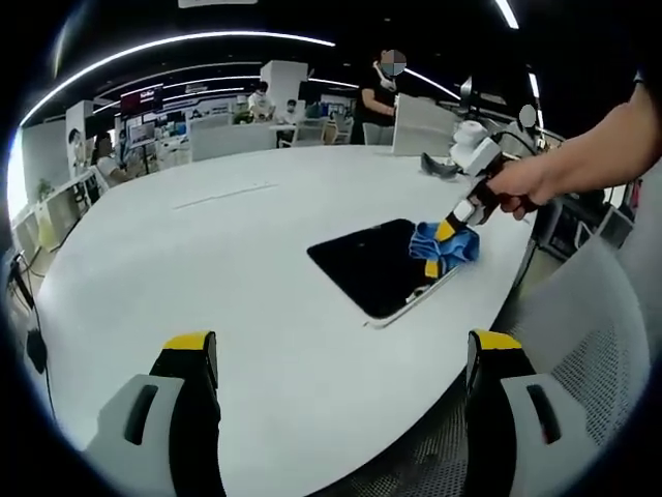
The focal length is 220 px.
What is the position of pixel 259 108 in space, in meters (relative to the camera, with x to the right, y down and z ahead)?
(-1.494, -2.610, 3.281)

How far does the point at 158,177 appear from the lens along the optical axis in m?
0.762

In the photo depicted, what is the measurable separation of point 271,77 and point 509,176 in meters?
5.789

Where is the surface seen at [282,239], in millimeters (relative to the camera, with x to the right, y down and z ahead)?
(-96, -15, 365)

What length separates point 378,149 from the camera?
128.2cm

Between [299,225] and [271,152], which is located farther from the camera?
[271,152]

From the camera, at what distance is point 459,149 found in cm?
26.7

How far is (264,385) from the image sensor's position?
0.165 m

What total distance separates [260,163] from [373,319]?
843 millimetres

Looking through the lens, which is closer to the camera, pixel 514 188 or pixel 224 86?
pixel 514 188

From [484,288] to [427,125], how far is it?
127.9 cm

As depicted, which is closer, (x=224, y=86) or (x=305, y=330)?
(x=305, y=330)

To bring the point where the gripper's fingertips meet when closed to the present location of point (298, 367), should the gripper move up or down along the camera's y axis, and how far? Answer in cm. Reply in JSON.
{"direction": "down", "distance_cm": 6.3}

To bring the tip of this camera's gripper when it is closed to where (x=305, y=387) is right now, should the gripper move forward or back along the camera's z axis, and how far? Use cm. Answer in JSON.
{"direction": "forward", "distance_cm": 4.5}

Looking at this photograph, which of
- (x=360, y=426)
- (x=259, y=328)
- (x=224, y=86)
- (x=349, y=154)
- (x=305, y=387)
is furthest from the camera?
(x=224, y=86)

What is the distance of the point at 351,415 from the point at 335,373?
4.6 cm

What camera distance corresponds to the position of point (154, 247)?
1.030 ft

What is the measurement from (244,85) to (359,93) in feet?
15.129

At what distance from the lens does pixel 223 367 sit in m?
0.172

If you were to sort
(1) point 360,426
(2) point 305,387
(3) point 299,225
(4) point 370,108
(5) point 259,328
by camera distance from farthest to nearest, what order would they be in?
(4) point 370,108 > (3) point 299,225 > (5) point 259,328 > (2) point 305,387 > (1) point 360,426

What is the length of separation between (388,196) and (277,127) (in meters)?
2.753

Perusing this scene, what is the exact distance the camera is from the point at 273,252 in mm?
335

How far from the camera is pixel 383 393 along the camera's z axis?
0.548ft

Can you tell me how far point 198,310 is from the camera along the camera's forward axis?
0.223m

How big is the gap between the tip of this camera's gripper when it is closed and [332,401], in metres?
0.092

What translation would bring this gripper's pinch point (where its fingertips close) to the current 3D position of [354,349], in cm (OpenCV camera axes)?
(1.8, 5.3, 8.4)

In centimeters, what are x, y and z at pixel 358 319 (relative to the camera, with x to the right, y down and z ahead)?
(2.2, 8.0, 24.1)
